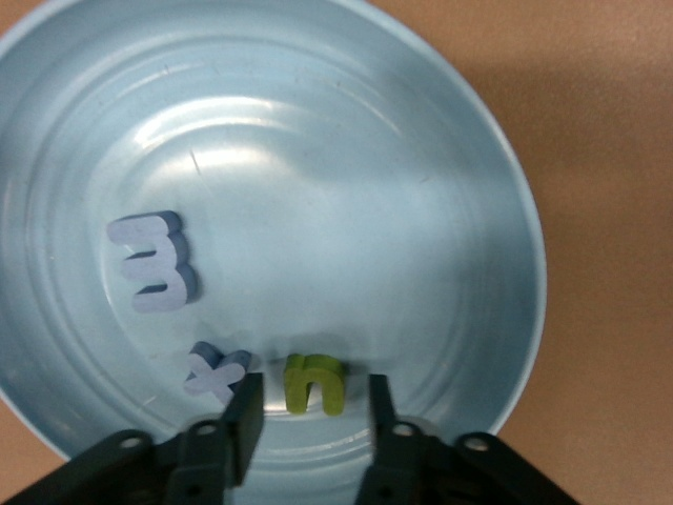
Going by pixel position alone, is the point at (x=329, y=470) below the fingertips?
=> Yes
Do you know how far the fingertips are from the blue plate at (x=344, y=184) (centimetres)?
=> Around 9.1 centimetres
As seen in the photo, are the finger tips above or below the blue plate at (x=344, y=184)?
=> Below
